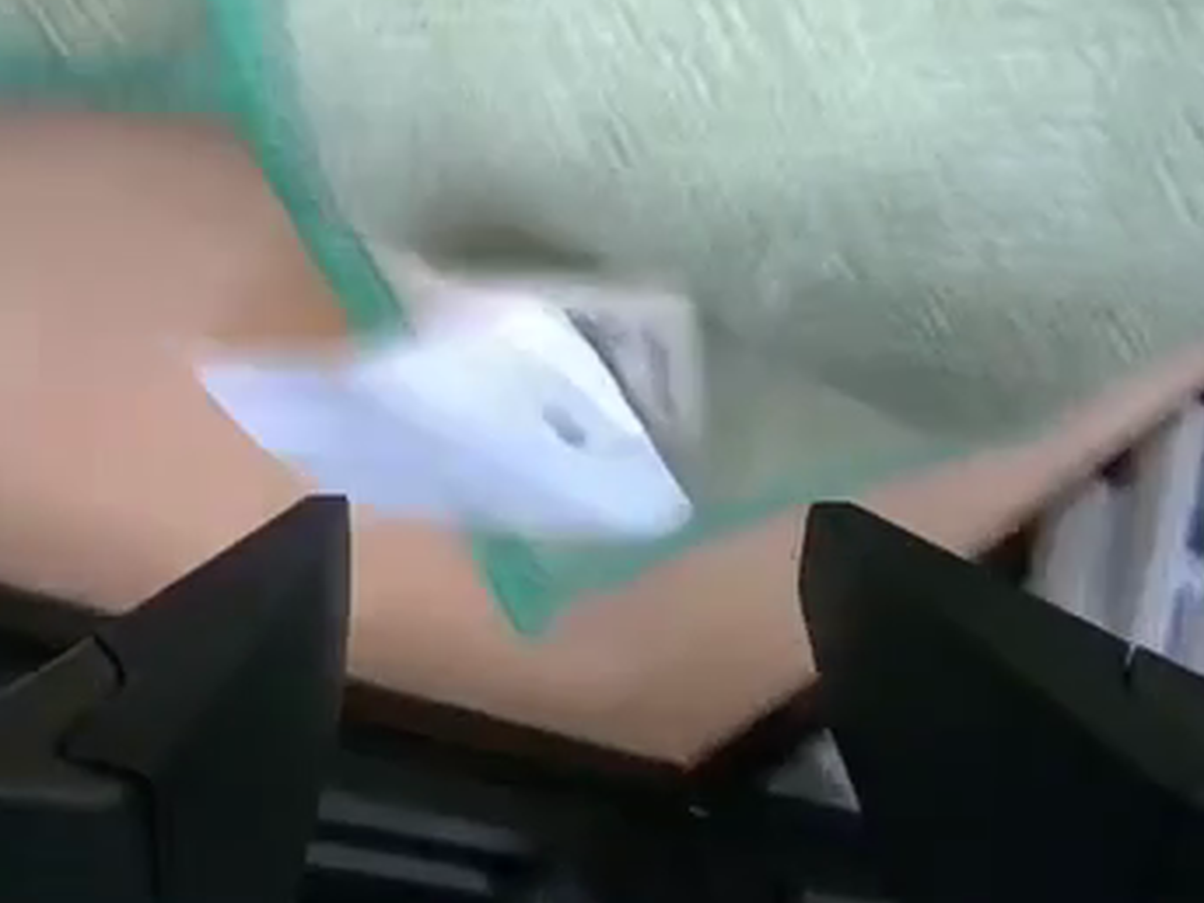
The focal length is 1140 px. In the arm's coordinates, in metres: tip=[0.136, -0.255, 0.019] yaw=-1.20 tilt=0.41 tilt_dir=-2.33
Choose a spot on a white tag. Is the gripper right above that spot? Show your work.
White tag: pixel (456, 404)
Where the gripper would land: (555, 422)
Error right in the picture ≈ -0.010 m
Error up in the picture ≈ 0.001 m
Picture right, in the arm's axes = (cos(yaw), sin(yaw)) = (cos(-1.20), sin(-1.20)) = (0.362, -0.932)
Picture up, in the arm's axes = (-sin(yaw), cos(yaw)) = (0.932, 0.362)
Move = error right × picture right + error up × picture up = -0.010 × (0.362, -0.932) + 0.001 × (0.932, 0.362) = (-0.003, 0.010) m
Target = tip + move = (0.136, -0.255) + (-0.003, 0.010) = (0.133, -0.245) m
Length of the move = √((-0.003)² + 0.010²) = 0.010 m
Lined up (within 0.02 m)? 0.010 < 0.02, so yes
